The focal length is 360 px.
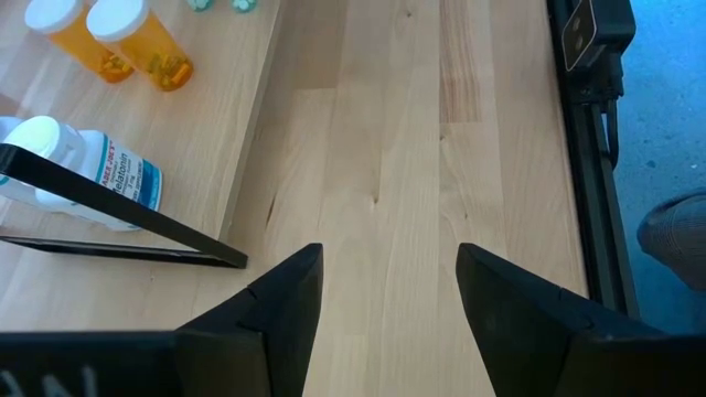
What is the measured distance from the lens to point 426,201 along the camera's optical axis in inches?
11.08

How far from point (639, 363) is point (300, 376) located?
0.066 m

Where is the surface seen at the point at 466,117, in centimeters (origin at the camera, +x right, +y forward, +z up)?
(9.4, 30.4, 7.2)

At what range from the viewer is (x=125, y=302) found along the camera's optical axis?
0.291m

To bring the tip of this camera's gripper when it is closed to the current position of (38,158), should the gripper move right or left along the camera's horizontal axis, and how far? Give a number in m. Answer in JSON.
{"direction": "left", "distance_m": 0.125}

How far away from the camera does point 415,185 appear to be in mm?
288

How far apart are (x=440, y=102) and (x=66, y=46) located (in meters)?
0.311

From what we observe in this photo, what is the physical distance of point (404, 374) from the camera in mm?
238

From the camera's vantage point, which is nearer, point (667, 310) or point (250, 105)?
point (250, 105)

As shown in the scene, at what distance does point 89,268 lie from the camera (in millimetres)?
309

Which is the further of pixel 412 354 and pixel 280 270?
pixel 412 354

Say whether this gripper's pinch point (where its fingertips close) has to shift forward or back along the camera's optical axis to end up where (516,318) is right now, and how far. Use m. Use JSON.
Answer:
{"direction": "back", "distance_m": 0.038}

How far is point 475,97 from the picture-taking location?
0.310m

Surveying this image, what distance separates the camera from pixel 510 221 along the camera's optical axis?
266 millimetres

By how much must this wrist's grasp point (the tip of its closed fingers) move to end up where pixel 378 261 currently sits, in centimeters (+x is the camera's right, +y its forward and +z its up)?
(0.7, 16.0, -2.6)

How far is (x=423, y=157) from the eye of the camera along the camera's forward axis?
296mm

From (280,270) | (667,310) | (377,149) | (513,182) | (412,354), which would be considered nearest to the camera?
(280,270)

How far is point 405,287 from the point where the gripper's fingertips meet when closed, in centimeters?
15.8

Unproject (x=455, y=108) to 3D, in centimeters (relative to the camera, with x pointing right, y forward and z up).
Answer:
(8.6, 30.9, 8.1)

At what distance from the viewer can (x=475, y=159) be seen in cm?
28.8

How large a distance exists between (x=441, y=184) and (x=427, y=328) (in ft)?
0.360

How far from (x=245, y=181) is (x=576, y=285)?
0.885 ft

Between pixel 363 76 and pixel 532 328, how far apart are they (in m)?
0.308

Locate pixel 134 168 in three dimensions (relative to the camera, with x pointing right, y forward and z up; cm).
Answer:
(-15.3, 24.3, 2.3)

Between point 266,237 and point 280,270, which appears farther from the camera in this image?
point 266,237

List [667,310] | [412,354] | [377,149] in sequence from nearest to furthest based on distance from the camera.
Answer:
[412,354], [377,149], [667,310]

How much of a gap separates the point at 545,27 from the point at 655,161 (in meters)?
0.907
